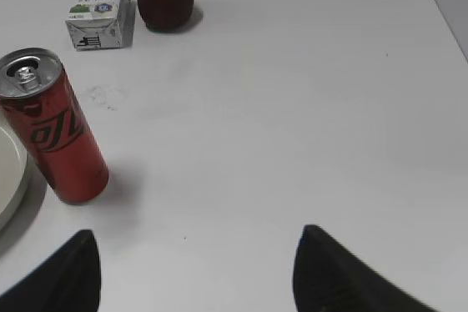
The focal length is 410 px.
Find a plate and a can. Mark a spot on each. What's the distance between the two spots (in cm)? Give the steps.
Plate: at (14, 163), depth ≈ 41.4 cm
Can: at (51, 128), depth ≈ 31.2 cm
Offset across the image ≈ 7.8 cm
Depth offset = 41.4 − 31.2 = 10.2 cm
Straight-line distance = √(offset across the image² + depth offset²) = √(7.8² + 10.2²) = 12.8 cm
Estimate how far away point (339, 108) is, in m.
0.438
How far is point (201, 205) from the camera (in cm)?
38.2
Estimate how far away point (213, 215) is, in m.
0.375
